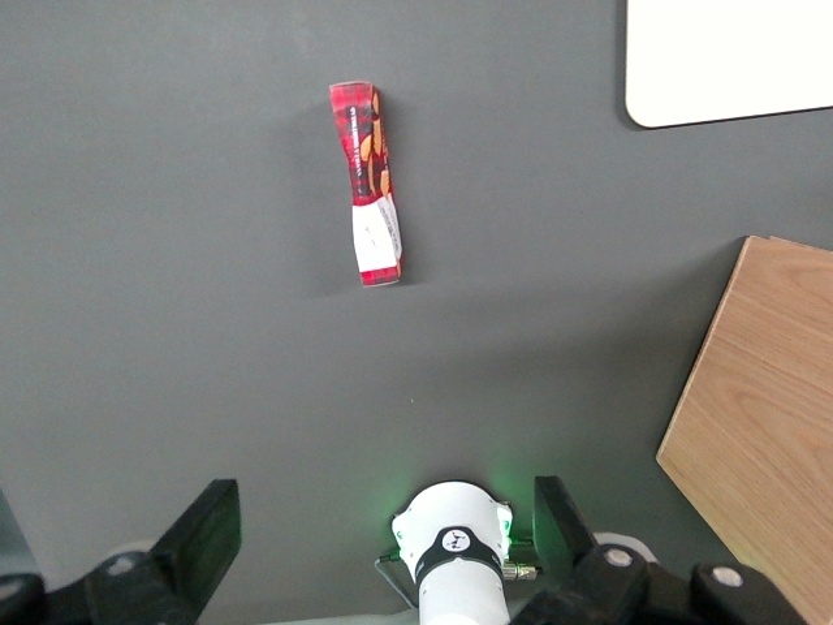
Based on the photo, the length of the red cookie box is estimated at 22 centimetres.
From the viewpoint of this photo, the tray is 58 centimetres away.
